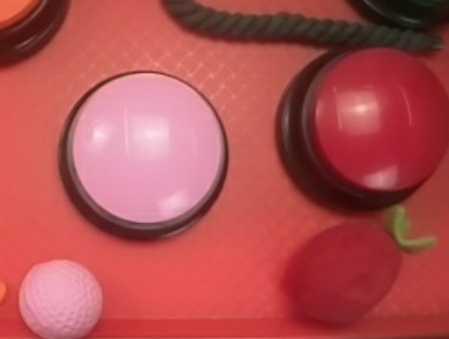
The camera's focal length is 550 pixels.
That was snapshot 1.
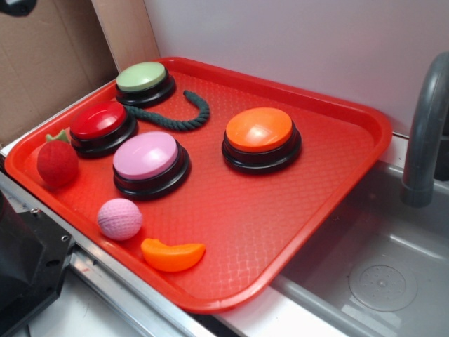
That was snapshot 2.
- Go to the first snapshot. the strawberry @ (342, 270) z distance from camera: 10.5 inches
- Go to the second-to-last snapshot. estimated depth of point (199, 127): 10.6 inches
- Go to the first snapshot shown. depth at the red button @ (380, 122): 11.1 inches
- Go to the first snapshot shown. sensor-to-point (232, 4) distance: 12.5 inches
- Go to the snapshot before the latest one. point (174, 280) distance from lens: 11.3 inches
